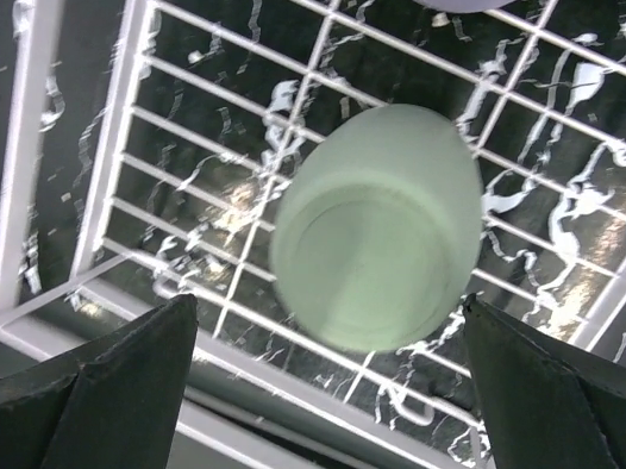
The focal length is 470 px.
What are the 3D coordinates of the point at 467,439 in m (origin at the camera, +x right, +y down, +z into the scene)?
(0.103, 0.138, 0.303)

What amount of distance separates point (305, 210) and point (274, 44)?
15.2cm

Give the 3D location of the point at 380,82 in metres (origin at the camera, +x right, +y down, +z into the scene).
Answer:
(0.037, -0.082, 0.253)

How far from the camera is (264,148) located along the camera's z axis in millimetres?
278

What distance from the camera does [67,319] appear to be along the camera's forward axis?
1.150 ft

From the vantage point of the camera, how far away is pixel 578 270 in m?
0.256

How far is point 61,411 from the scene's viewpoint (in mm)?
78

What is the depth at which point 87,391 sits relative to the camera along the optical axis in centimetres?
8.6

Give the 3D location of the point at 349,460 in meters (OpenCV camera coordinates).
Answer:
(0.027, 0.165, 0.333)

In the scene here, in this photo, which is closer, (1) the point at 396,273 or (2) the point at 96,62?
(1) the point at 396,273

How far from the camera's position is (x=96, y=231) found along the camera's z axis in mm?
262

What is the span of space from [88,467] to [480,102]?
234 millimetres

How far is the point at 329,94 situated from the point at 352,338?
0.161 m

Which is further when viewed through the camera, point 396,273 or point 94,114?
point 94,114

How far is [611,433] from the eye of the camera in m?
0.068

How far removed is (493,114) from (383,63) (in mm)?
64

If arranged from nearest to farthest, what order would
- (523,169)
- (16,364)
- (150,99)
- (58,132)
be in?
1. (523,169)
2. (150,99)
3. (58,132)
4. (16,364)

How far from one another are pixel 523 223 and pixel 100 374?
231 millimetres

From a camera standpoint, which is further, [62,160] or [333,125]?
[62,160]

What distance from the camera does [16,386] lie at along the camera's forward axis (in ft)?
0.270

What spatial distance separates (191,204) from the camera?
11.77 inches

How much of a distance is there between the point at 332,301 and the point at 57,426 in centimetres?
8.2

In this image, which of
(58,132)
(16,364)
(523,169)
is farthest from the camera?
(16,364)
